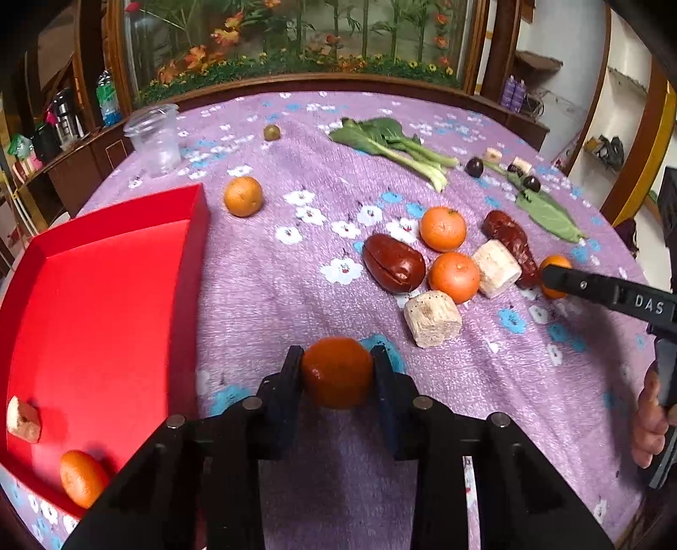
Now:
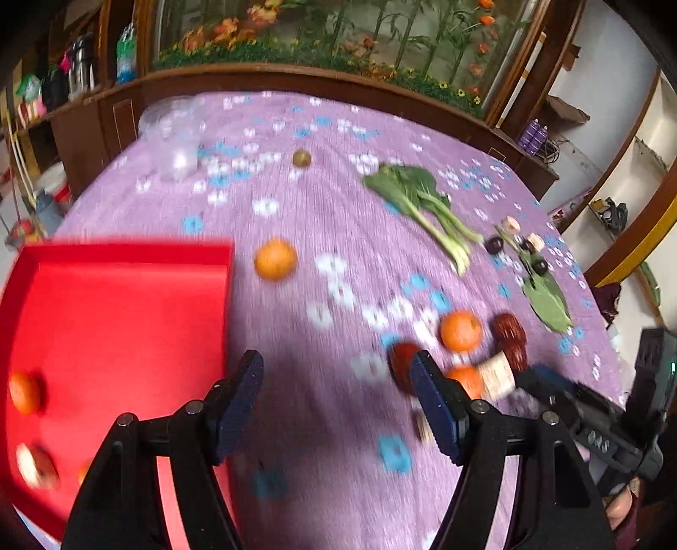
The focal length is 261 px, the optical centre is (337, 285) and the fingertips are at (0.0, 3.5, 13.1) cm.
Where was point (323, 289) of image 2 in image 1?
[292, 216]
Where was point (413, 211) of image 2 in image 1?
[380, 149]
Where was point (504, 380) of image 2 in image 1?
[506, 265]
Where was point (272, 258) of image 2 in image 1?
[236, 190]
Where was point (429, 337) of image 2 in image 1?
[407, 237]
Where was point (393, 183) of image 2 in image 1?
[357, 132]
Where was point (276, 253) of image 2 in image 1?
[239, 186]
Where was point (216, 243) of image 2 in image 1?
[182, 186]
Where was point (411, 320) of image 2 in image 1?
[383, 223]
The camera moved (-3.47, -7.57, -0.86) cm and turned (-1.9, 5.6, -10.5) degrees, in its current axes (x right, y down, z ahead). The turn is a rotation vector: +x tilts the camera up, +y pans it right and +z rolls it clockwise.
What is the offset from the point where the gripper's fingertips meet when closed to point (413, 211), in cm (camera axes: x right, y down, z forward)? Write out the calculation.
Match in image 1: (380, 149)
Lens distortion: too large to triangulate
Depth ≈ 28.4 cm
Right of the camera ≈ 8.7 cm
Down from the camera ≈ -8.5 cm
From the fingertips = (right, down, depth) − fingertips = (8.7, -8.5, 28.4) − (0.0, 3.5, 13.1) = (8.7, -12.0, 15.3) cm
Would closing now pinch that exact spot? no
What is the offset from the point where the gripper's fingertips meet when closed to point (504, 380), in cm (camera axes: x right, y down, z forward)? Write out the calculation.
Match in image 1: (506, 265)
Lens distortion: too large to triangulate
Depth ≈ 16.7 cm
Right of the camera ≈ 13.3 cm
Down from the camera ≈ 7.6 cm
From the fingertips = (right, down, depth) − fingertips = (13.3, 7.6, 16.7) − (0.0, 3.5, 13.1) = (13.3, 4.1, 3.6) cm
Would closing now pinch that exact spot? no
